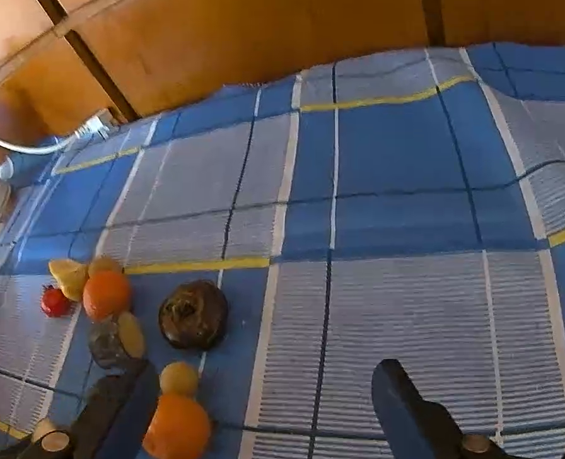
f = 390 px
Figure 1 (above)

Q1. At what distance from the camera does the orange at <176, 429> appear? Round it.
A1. Roughly 7 inches.

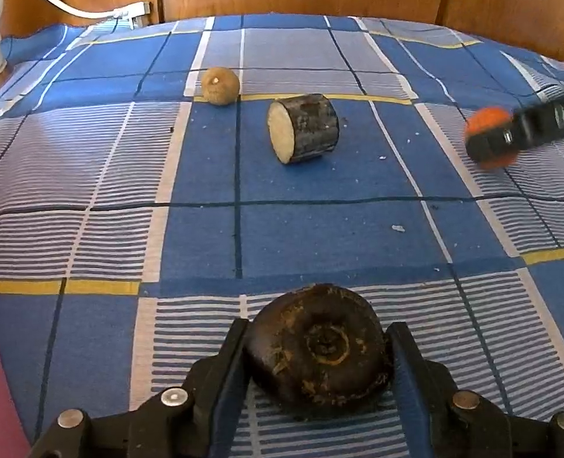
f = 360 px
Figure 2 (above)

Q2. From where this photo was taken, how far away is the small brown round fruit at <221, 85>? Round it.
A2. Roughly 9 inches.

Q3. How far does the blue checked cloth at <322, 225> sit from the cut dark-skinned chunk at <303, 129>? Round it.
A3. Roughly 2 inches.

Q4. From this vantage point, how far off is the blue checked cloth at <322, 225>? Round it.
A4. Roughly 6 inches.

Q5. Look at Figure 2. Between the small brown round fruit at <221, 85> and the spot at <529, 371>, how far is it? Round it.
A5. Roughly 9 inches.

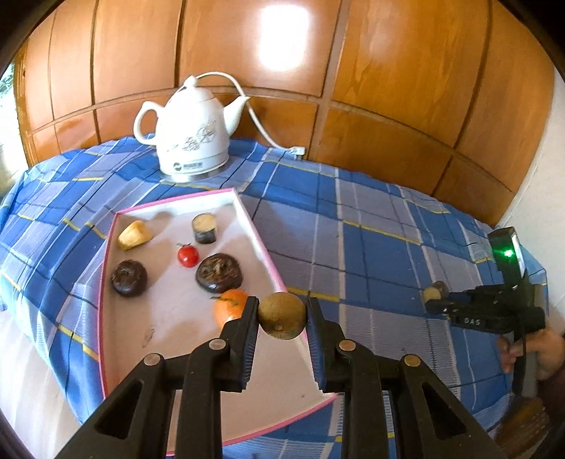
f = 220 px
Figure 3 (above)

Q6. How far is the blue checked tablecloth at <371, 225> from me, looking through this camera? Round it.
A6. Roughly 14 inches.

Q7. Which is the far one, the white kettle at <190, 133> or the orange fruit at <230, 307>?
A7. The white kettle.

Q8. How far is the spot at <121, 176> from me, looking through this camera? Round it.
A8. Roughly 14 inches.

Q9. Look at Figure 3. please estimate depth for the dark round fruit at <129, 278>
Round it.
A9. Roughly 7 inches.

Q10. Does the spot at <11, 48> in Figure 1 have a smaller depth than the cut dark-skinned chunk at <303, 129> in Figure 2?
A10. No.

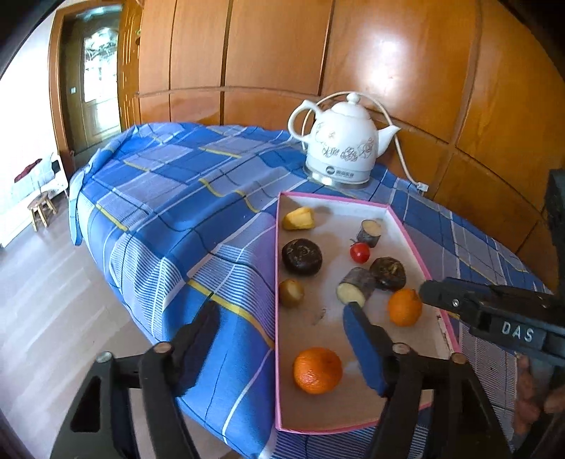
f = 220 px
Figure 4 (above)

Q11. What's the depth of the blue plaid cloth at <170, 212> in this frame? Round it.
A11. Roughly 12 inches.

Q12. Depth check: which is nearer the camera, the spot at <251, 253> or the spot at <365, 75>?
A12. The spot at <251, 253>.

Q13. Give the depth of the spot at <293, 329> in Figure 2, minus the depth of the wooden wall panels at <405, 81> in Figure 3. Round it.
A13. -9 inches.

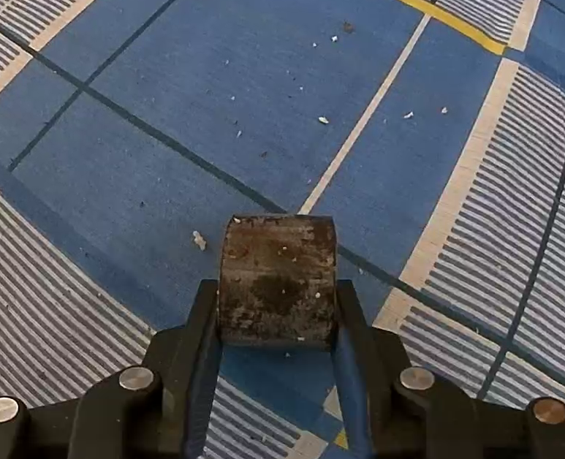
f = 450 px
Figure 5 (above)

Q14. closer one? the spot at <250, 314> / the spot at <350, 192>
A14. The spot at <250, 314>.

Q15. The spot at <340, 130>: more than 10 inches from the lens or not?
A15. No.

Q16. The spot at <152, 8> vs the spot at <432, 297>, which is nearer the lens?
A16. The spot at <432, 297>.

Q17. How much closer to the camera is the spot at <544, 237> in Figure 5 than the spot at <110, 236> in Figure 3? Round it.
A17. 3 inches.

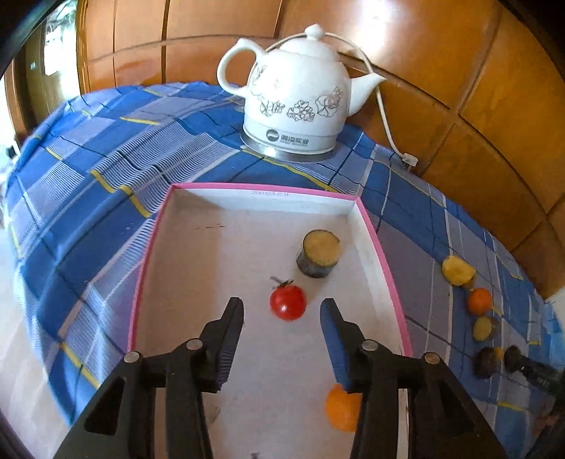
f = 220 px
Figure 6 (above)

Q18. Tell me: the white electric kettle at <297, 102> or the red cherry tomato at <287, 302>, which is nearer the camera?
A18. The red cherry tomato.

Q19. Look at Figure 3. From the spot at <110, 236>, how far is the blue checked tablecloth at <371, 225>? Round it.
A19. Roughly 16 inches.

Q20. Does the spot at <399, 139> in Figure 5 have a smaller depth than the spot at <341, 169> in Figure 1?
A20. Yes.

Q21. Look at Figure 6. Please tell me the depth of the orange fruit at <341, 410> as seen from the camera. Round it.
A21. Roughly 4 inches.

